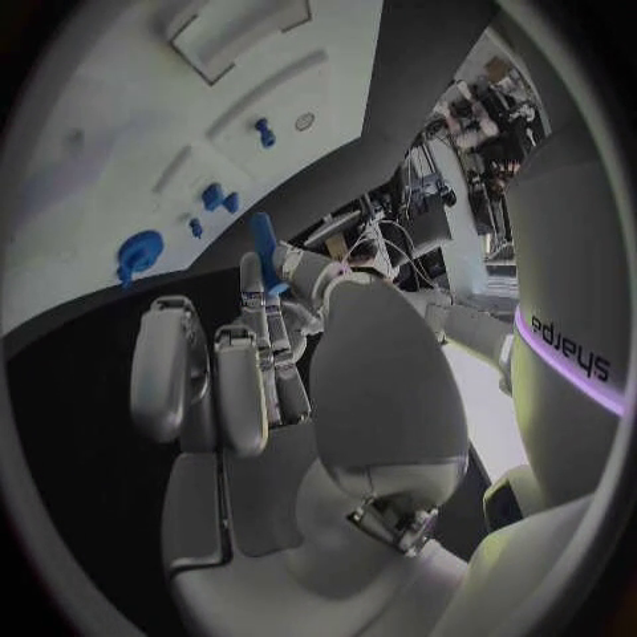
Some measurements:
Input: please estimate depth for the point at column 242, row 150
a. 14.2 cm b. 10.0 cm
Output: a. 14.2 cm
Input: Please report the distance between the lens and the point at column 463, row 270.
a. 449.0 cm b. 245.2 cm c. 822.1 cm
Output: b. 245.2 cm
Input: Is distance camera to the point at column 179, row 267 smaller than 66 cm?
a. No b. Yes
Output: b. Yes
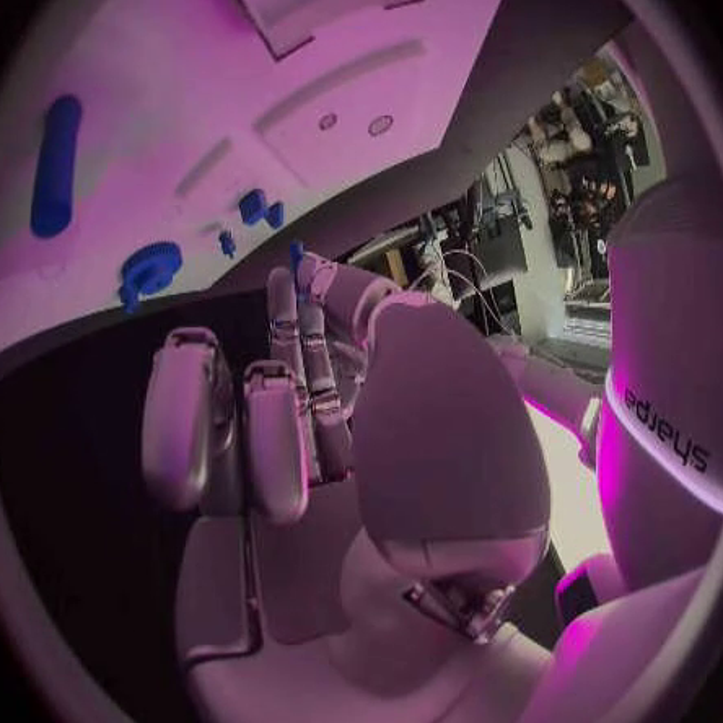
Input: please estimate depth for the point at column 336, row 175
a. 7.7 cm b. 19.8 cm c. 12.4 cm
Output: b. 19.8 cm
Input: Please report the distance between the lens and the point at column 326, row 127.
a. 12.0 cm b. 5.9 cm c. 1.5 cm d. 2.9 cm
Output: a. 12.0 cm
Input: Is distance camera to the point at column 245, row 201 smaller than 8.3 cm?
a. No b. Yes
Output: a. No
